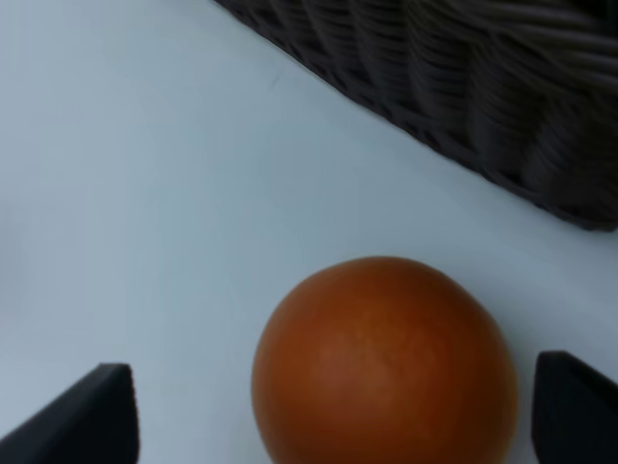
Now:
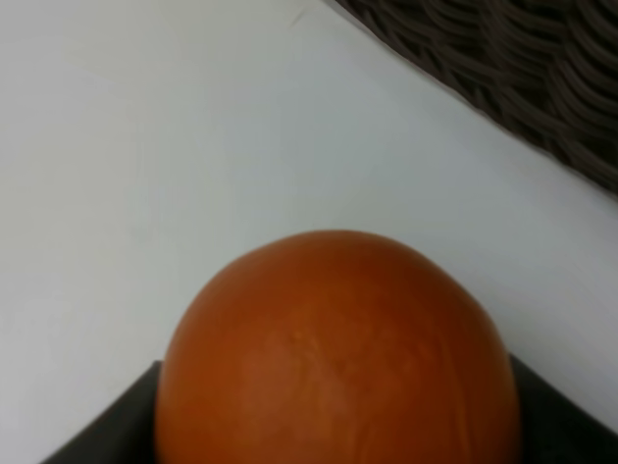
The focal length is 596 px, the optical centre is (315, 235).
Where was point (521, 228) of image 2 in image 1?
[464, 234]
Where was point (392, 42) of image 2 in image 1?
[352, 94]
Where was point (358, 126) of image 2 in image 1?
[332, 165]
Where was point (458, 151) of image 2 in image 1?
[412, 178]
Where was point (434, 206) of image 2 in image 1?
[397, 224]
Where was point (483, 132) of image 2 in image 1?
[430, 160]
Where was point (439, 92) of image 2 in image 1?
[394, 130]
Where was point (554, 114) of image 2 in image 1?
[476, 150]
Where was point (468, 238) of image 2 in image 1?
[424, 247]
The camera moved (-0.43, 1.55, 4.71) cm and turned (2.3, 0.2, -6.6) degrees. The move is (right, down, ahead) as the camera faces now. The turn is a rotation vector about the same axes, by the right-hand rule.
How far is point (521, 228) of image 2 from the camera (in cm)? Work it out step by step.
Match in image 1: (464, 234)
Lens distortion: small
Without the rotation = (464, 234) rotated by (-2.3, -0.2, 6.6) degrees = (460, 275)
Shift in x = 460 − 521 = -61 px
Pixels from centre = 460 − 315 = 145 px
Depth = (focal length × move right − pixels from centre × move ahead) / shift = (596 × (-0.43) − 145 × 4.71) / (-61) = (-256.28 − 682.95) / (-61) = -939.23 / (-61) = 15.4 cm
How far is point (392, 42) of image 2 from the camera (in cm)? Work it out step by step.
Match in image 1: (352, 94)
Lens distortion: small
Without the rotation = (352, 94) rotated by (-2.3, -0.2, 6.6) degrees = (364, 124)
Shift in y = 124 − 42 = 82 px
Pixels from centre = 124 − 235 = -111 px
Depth = (focal length × move down − pixels from centre × move ahead) / shift = (596 × 1.55 − (-111) × 4.71) / 82 = (923.8 − (-522.81)) / 82 = 1446.61 / 82 = 17.6 cm
